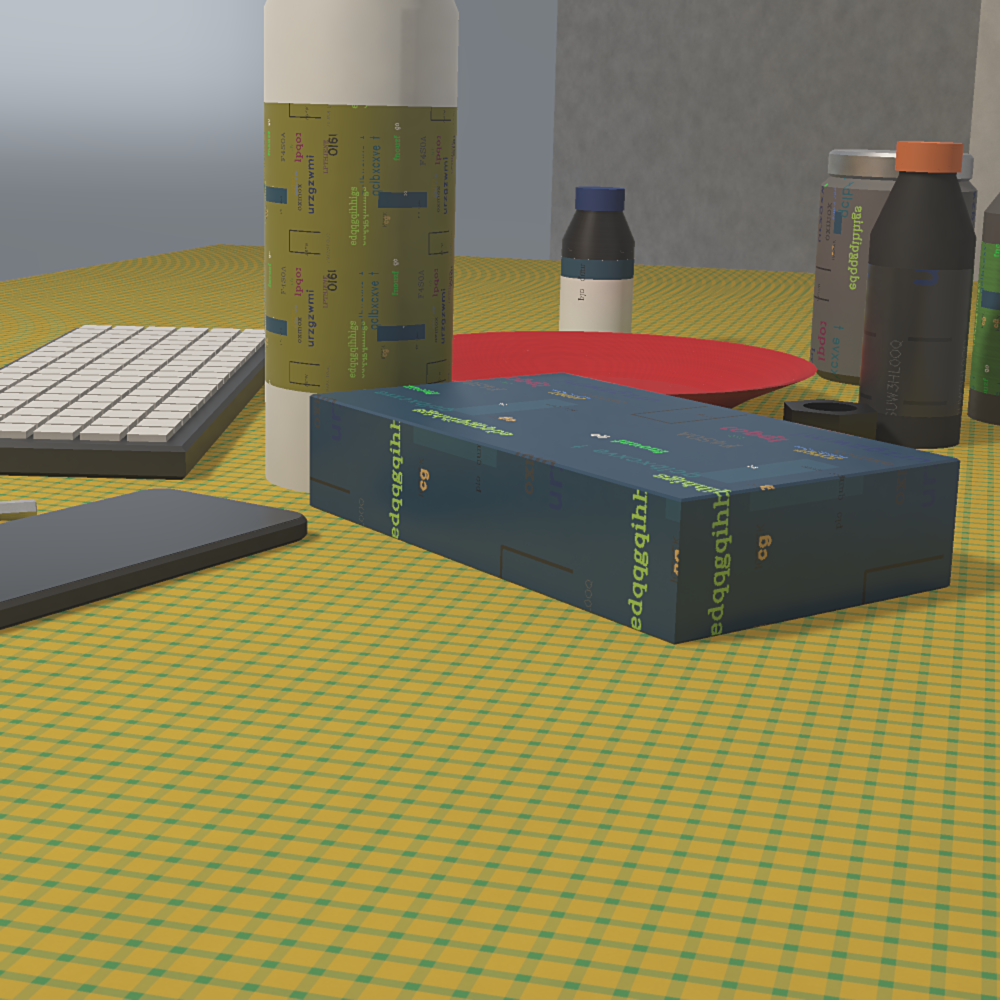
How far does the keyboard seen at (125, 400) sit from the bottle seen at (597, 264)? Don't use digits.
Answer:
fourteen inches
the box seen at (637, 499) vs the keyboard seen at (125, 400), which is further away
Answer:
the keyboard
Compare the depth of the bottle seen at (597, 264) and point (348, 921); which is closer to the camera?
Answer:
point (348, 921)
